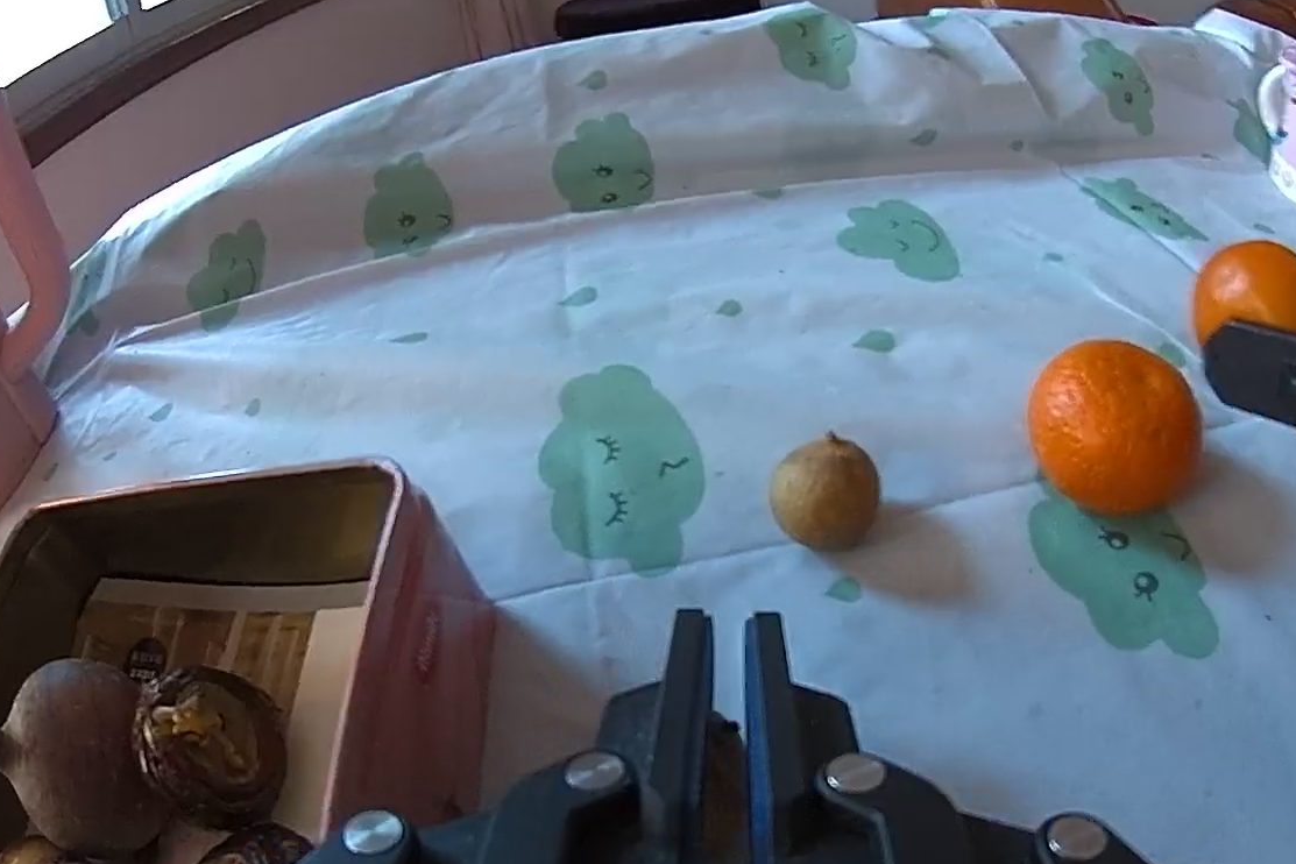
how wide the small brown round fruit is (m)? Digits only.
0.025
